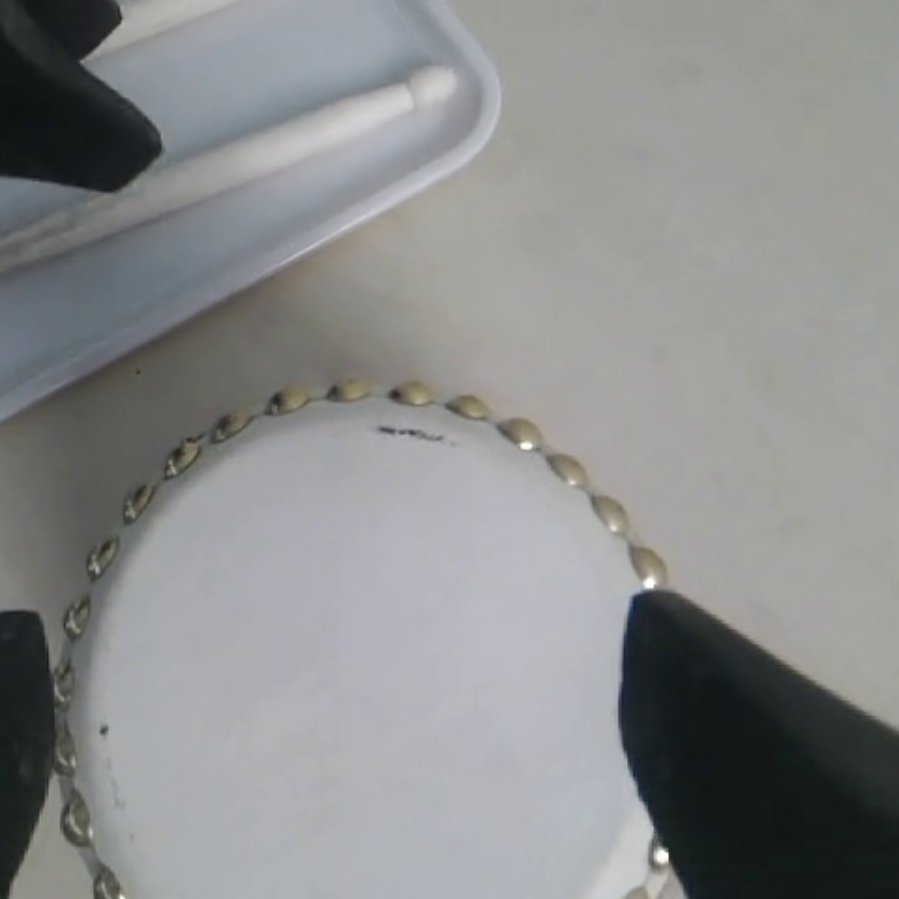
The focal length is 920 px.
Is the drumstick at (x=255, y=158) still farther away than 10cm along the line the tool tip is pointing? True or false? Answer: True
If the gripper moves 8.4cm in the direction it points, is it still short of the drum, or not? True or false? Answer: False
What lateral offset separates the drum from the gripper's fingertips? Answer: Around 0.2cm to the right.
The drumstick at (x=255, y=158) — how much sideways and how much up or down to line up? Answer: 2.2cm to the left and 4.3cm up, then it's aligned.
